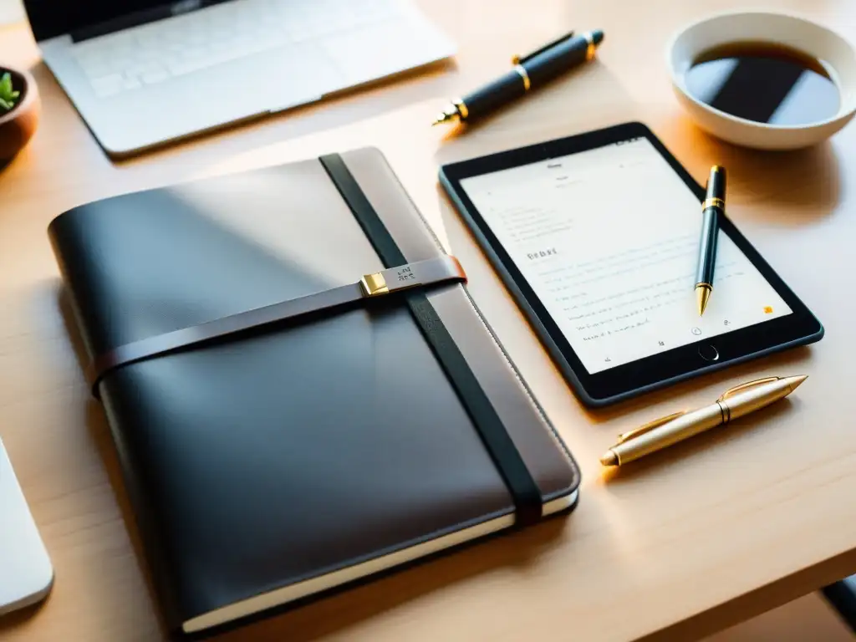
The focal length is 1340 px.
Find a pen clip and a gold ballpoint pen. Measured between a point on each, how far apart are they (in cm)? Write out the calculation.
Pen clip: at (648, 427), depth ≈ 55.2 cm
Gold ballpoint pen: at (700, 418), depth ≈ 55.3 cm
Offset in the image plane ≈ 2.2 cm
Depth offset = 55.3 - 55.2 = 0.1 cm
Straight-line distance = sqrt(offset in the image plane^2 + depth offset^2) = sqrt(2.2^2 + 0.1^2) = 2.2 cm
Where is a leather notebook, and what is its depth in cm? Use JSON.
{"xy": [297, 384], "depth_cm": 53.1}
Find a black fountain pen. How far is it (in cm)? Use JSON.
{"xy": [526, 76], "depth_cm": 70.4}
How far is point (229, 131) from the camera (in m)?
0.678
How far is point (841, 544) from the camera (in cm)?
52.8
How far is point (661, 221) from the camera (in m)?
0.639
